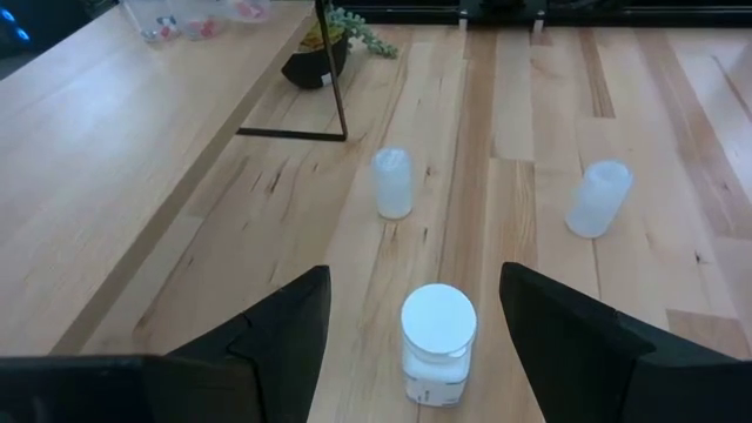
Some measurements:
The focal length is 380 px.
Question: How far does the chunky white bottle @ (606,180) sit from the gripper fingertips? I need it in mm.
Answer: About 239mm.

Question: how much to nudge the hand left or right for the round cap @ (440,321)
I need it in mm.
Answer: Right: 21mm.

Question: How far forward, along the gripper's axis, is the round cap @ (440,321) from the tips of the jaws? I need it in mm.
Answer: About 70mm.

